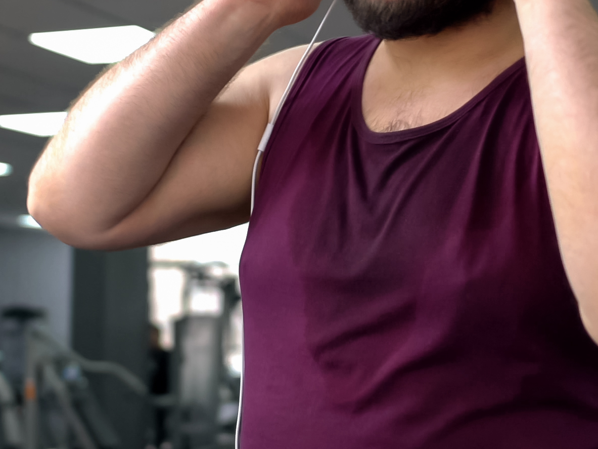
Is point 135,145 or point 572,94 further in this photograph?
point 135,145

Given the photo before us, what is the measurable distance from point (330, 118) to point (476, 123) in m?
0.13

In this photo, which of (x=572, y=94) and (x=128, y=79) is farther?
(x=128, y=79)

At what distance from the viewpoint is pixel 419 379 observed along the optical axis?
2.39 ft

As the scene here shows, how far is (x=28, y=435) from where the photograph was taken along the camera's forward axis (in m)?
7.37

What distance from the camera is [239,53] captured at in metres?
0.86

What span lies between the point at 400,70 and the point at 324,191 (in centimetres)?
12

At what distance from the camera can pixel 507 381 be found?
718mm

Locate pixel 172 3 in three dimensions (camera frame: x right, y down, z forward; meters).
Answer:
(-0.54, -0.94, 4.94)

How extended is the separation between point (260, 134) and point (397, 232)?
0.77ft

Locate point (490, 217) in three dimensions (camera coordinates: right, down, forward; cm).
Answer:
(12, 0, 74)

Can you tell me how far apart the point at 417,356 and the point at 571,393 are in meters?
0.10

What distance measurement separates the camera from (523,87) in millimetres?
798

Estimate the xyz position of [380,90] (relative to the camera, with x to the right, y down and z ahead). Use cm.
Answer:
(6, -10, 88)

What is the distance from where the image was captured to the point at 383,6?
0.82m

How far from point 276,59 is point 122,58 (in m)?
0.22

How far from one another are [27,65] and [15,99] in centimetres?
99

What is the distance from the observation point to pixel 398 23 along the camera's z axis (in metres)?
0.83

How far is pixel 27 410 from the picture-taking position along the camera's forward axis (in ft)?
24.4

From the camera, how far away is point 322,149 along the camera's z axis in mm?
859
